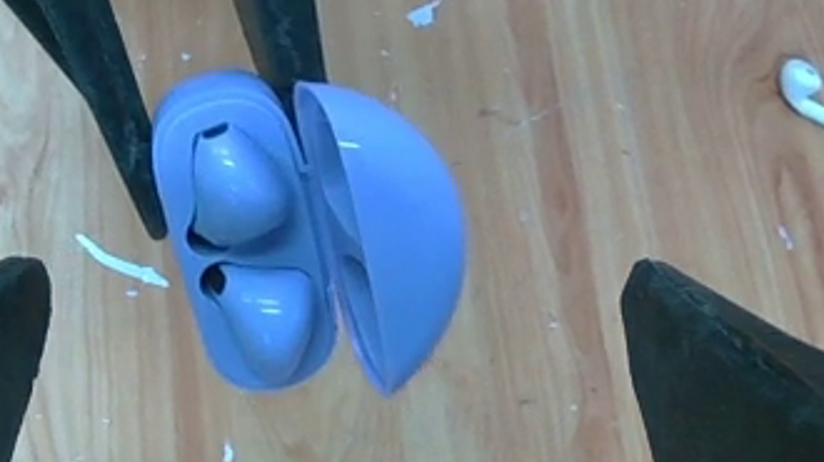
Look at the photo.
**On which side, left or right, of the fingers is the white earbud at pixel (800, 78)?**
Right.

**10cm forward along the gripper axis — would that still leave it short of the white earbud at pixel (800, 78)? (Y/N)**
Y.

